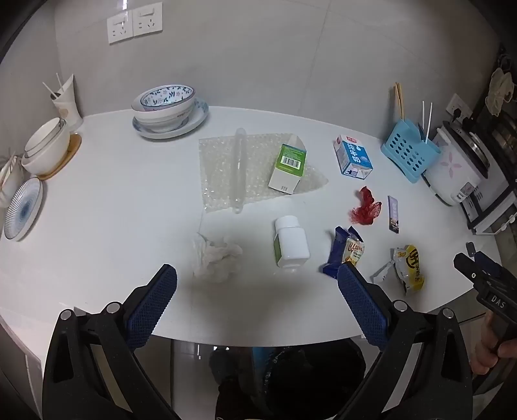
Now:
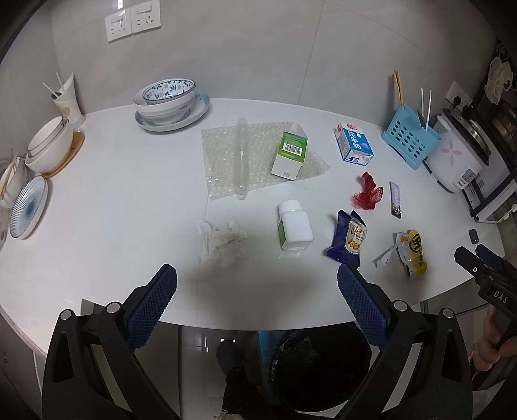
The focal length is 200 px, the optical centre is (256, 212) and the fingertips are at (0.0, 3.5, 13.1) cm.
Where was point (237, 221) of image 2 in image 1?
[232, 236]
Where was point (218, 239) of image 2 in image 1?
[212, 254]
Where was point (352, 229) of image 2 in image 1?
[349, 246]
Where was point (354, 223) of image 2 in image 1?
[352, 240]
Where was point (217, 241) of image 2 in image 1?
[211, 256]
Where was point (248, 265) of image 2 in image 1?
[242, 280]
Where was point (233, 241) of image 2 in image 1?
[227, 256]
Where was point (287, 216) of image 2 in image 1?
[284, 232]
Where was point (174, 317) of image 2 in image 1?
[167, 330]
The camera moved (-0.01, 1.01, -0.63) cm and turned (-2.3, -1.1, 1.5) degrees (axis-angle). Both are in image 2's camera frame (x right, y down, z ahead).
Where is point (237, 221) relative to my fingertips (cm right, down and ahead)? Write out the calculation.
Same point in image 1: (232, 236)
Lens distortion: small
Corrected for the turn = (232, 236) rotated by (2.3, 1.1, -1.5) degrees = (237, 228)
Disparity in y = 228 - 221 = 7 px, too small to triangulate
Estimated depth ≈ 31.1 cm
Right of the camera ≈ -3.1 cm
Down from the camera ≈ 1.3 cm
From the fingertips = (right, down, depth) - fingertips = (-3.1, 1.3, 31.1) - (0.0, 3.5, 13.1) = (-3.1, -2.2, 18.0) cm
Between the fingers? no
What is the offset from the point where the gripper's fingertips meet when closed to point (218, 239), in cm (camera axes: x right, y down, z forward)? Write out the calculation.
Same point in image 1: (212, 254)
Lens distortion: small
Corrected for the turn = (212, 254) rotated by (2.3, 1.1, -1.5) degrees = (217, 247)
Disparity in y = 247 - 239 = 8 px, too small to triangulate
Estimated depth ≈ 26.4 cm
Right of the camera ≈ -5.2 cm
Down from the camera ≈ 3.6 cm
From the fingertips = (right, down, depth) - fingertips = (-5.2, 3.6, 26.4) - (0.0, 3.5, 13.1) = (-5.2, 0.1, 13.3) cm
Between the fingers? no
